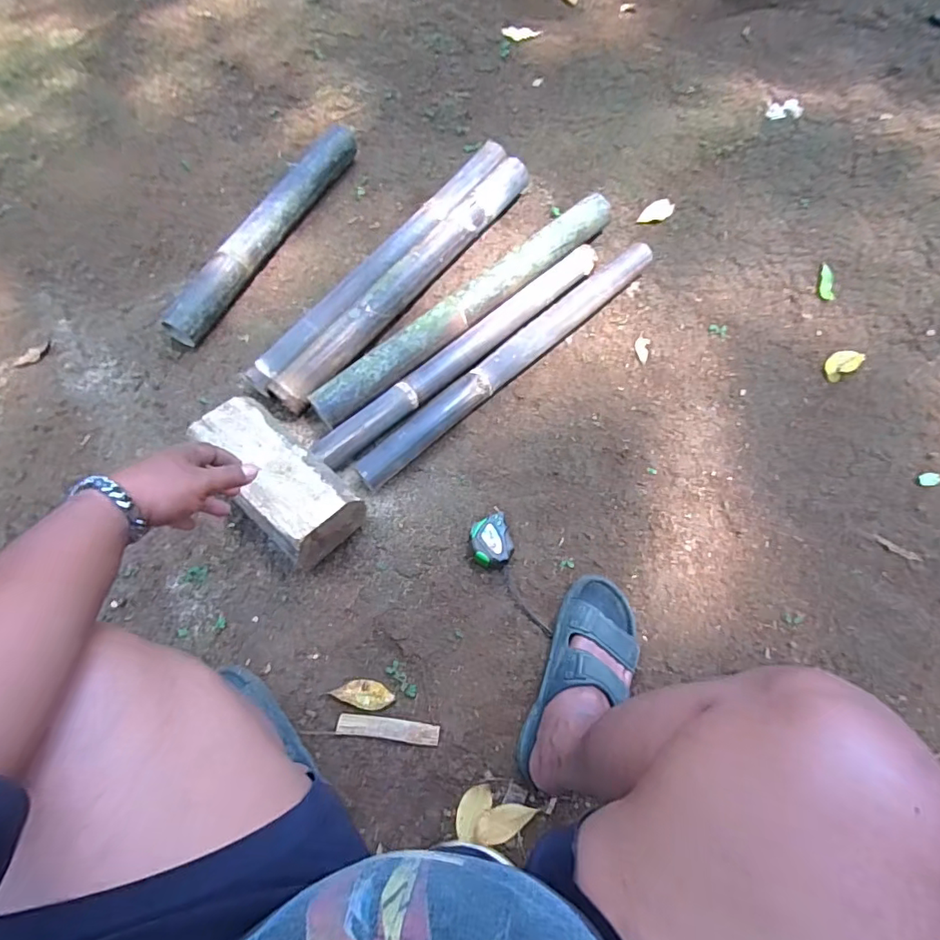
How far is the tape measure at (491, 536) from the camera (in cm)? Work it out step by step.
Opposite edges: (493, 511), (493, 568)
True span: about 9.1 cm
Span in pixels = 568 - 511 = 57 px
Focal length: about 510 px
Distance = focal length * true span / span in pixels = 510 * 9.1 / 57 = 81.4 cm
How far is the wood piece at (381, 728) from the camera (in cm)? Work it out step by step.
Opposite edges: (337, 722), (440, 736)
True span: about 14.8 cm
Span in pixels = sqrt((440 - 337)^2 + (736 - 722)^2) = 104 px
Distance = focal length * true span / span in pixels = 510 * 14.8 / 104 = 72.6 cm
